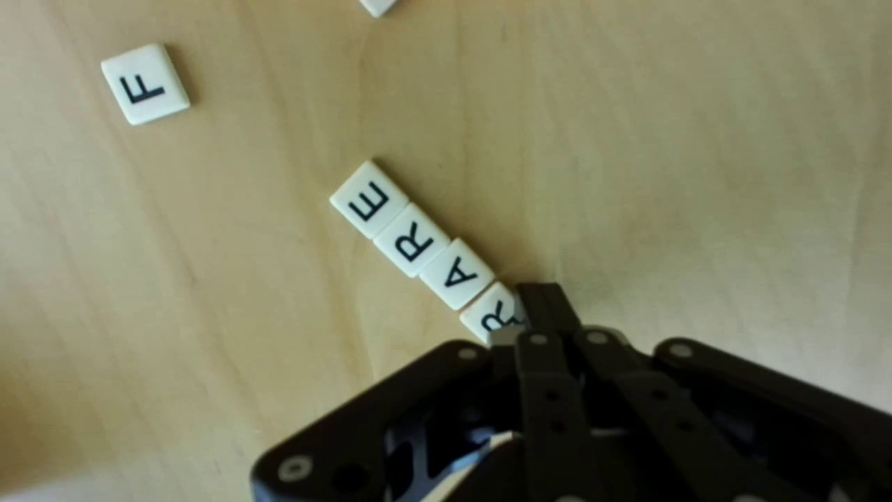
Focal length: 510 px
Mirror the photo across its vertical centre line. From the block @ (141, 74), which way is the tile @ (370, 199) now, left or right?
left
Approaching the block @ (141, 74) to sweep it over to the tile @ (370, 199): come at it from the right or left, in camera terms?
left
